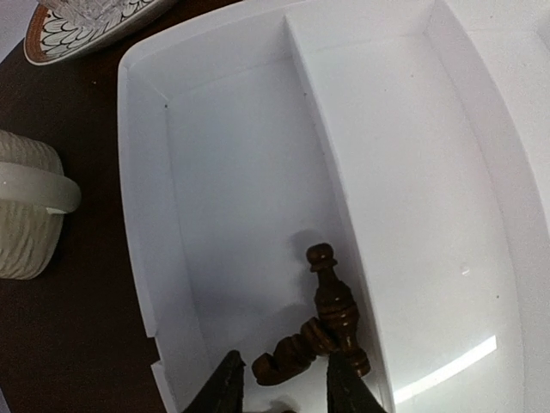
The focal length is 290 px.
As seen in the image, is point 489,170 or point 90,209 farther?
point 90,209

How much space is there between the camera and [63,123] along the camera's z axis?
168 millimetres

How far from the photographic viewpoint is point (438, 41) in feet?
0.40

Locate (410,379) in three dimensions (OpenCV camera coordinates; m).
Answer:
(0.059, 0.076, 0.112)

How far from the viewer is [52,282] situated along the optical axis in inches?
5.93

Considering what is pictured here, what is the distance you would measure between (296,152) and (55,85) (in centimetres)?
22.2

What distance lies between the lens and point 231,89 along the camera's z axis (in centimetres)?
14.3

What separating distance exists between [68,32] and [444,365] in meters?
0.35

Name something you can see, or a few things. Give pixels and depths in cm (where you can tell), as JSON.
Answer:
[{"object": "white tray", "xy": [258, 129], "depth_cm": 13.8}, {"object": "cream cup", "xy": [21, 215]}]

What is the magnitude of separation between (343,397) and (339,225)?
0.247ft

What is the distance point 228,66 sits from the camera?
13.7 centimetres

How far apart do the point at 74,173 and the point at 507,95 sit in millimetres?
274

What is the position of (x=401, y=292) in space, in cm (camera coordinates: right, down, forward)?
(5.3, 3.5, 11.8)

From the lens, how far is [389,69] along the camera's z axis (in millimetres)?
132

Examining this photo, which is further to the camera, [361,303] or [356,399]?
[361,303]

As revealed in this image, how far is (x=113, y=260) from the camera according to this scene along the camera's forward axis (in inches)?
5.70

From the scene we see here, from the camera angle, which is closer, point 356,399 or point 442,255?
point 356,399

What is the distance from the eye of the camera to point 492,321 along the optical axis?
10.9 cm
